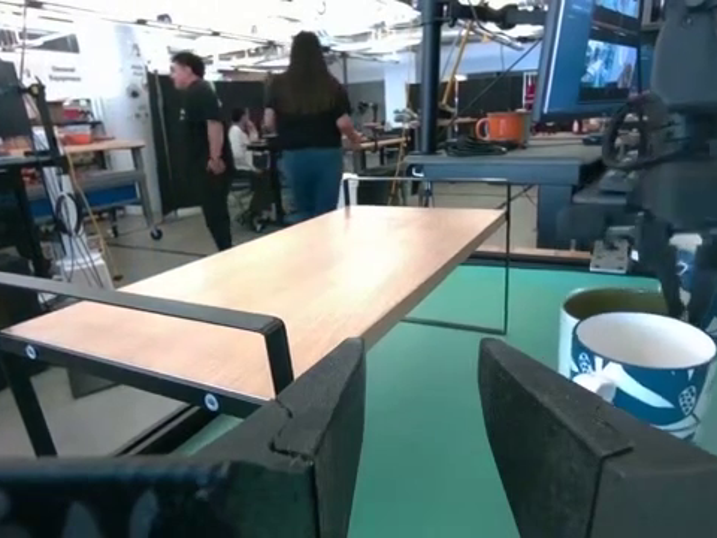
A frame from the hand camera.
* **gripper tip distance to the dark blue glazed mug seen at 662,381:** 22.8cm
